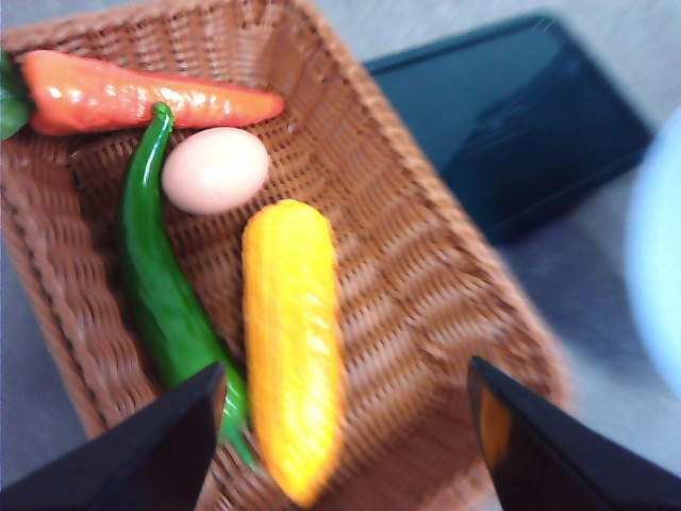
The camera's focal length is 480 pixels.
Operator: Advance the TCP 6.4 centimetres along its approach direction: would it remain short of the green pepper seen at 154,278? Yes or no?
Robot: Yes
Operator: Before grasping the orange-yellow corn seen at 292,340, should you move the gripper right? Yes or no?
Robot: No
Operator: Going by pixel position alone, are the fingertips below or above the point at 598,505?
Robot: The fingertips appear above the point at 598,505 in the picture.
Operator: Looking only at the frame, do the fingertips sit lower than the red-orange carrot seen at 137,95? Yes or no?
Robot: Yes.
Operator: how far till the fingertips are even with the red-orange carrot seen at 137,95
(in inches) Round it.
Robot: 6 inches.
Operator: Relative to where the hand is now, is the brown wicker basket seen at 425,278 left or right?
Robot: Confirmed: right.
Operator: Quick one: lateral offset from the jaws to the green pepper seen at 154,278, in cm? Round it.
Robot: Close to 9 centimetres left.
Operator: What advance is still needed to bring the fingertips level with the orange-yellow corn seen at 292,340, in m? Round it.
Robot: Around 0.09 metres to go.
